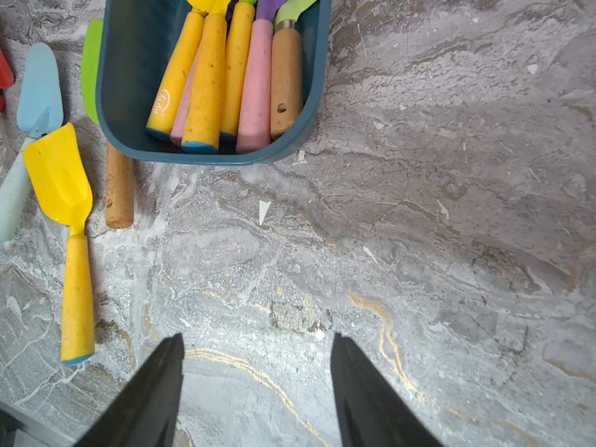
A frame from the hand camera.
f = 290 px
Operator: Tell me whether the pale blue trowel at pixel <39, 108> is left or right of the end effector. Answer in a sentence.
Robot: The side of the gripper that the pale blue trowel at pixel <39, 108> is on is the left.
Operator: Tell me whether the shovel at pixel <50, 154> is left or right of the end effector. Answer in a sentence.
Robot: The side of the gripper that the shovel at pixel <50, 154> is on is the left.
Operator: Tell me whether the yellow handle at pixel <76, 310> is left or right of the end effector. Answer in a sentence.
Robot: The side of the gripper that the yellow handle at pixel <76, 310> is on is the left.
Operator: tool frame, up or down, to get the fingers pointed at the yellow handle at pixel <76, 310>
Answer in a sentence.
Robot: In the gripper's own frame, pointing straight at the yellow handle at pixel <76, 310> requires the gripper to move down.
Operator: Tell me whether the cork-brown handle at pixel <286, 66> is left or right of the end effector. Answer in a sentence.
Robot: The side of the gripper that the cork-brown handle at pixel <286, 66> is on is the right.
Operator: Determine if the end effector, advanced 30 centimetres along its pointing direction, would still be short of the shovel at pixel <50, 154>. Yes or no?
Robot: no
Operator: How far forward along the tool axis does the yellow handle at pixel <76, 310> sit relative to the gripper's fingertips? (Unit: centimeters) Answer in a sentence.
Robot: Along the gripper's pointing direction, the yellow handle at pixel <76, 310> lies ahead of the fingertips by 11.8 centimetres.
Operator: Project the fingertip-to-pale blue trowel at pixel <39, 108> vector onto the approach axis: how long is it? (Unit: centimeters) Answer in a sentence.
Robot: The forward distance from the fingertips along the tool axis to the pale blue trowel at pixel <39, 108> is 25.2 centimetres.
